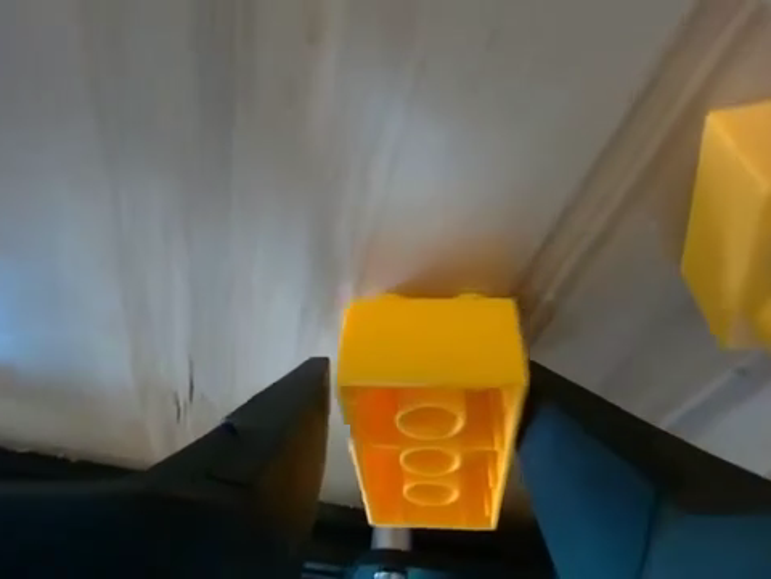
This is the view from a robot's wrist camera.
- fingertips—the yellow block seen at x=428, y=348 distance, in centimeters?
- Distance is 2 cm.
